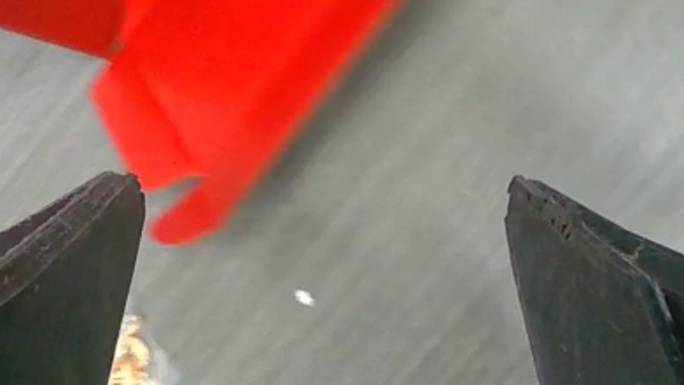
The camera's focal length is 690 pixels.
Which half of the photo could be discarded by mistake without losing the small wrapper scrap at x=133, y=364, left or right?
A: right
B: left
A: right
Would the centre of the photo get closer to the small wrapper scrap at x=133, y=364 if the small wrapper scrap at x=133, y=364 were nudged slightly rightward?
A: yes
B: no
A: yes
